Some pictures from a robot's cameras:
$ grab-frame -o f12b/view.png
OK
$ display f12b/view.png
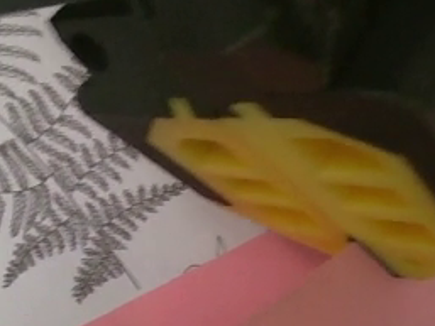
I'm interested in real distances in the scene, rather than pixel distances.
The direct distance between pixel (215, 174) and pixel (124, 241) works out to 3.0 inches.
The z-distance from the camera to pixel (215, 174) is 4.2 inches.
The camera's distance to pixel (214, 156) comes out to 4.1 inches.
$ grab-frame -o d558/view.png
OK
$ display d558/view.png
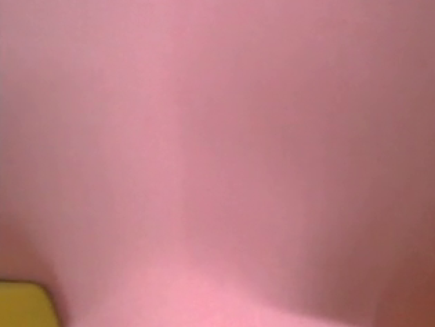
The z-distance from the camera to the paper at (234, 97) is 4.1 inches.
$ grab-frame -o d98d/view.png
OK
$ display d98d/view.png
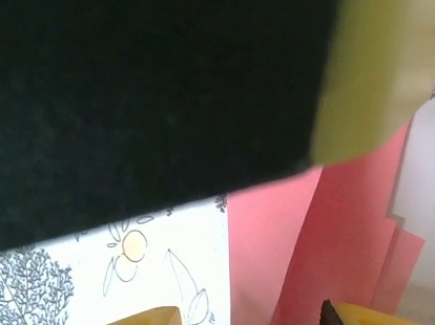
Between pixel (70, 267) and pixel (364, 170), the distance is 4.3 inches.
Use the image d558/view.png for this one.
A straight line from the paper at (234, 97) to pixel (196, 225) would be 1.2 inches long.
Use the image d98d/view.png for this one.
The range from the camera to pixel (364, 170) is 4.2 inches.
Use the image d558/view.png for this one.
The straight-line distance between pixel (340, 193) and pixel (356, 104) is 0.6 inches.
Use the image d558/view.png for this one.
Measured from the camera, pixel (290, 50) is 3.6 inches away.
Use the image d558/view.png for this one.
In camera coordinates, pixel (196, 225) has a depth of 4.7 inches.
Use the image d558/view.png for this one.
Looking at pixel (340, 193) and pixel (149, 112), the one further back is pixel (149, 112).
